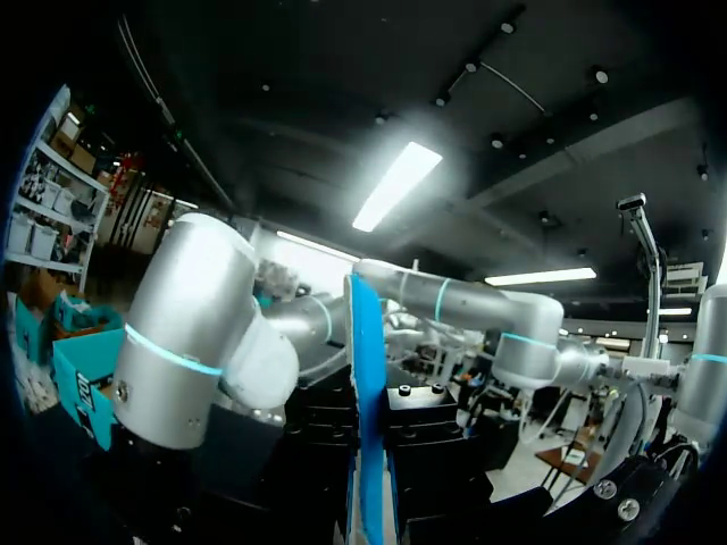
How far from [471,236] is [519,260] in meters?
0.973

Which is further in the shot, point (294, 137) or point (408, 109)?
point (294, 137)

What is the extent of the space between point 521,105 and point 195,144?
3.976m

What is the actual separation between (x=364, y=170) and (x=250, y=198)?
94.73 inches

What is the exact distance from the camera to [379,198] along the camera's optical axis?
7.935 feet

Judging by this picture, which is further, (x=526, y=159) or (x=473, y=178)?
(x=473, y=178)

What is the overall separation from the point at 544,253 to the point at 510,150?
1939mm

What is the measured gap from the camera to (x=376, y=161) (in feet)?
8.014

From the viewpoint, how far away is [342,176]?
9.291 ft

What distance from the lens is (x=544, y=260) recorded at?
2945 millimetres

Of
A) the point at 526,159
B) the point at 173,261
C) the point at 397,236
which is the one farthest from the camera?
the point at 397,236

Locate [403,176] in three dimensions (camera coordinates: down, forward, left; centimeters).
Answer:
(-89.7, 195.7, -29.1)

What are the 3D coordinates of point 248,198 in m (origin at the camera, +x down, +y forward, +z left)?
(-1.475, 3.795, 2.223)

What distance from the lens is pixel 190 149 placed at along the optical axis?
7.822 feet

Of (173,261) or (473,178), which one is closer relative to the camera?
(173,261)

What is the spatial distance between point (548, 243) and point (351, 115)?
296.0 cm

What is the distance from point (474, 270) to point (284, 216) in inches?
142.43

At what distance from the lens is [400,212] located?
10.668 ft

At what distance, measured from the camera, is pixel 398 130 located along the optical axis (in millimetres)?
1938

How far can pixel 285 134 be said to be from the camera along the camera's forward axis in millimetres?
2245

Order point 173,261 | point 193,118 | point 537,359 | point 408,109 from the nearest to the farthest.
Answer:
1. point 173,261
2. point 537,359
3. point 408,109
4. point 193,118

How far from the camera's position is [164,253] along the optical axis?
0.441 feet

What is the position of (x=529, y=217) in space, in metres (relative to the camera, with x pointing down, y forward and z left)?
(-0.752, 2.392, -1.937)
